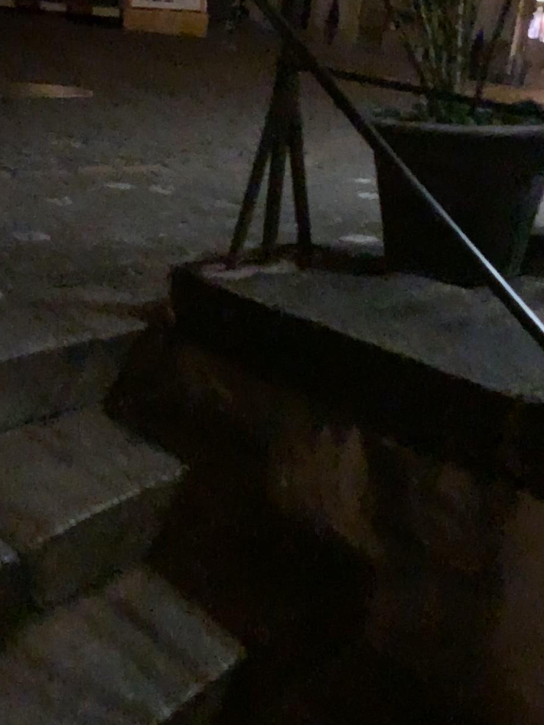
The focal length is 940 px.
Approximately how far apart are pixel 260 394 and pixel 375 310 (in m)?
0.30

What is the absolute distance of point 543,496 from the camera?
150cm

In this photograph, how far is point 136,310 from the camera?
208 centimetres

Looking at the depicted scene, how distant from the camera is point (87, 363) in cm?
193

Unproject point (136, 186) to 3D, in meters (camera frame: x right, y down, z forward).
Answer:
(-0.49, -0.63, 3.32)

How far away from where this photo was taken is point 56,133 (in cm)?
429

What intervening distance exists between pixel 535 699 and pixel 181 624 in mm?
607

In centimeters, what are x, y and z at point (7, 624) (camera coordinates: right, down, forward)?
(-42, 42, 149)

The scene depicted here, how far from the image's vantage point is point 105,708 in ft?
4.58

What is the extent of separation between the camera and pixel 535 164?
209cm

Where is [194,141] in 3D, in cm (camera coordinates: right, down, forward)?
(-36, -100, 423)

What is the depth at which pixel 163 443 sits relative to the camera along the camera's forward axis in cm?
192

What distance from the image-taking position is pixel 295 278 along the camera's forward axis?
80.6 inches

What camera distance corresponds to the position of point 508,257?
2196mm
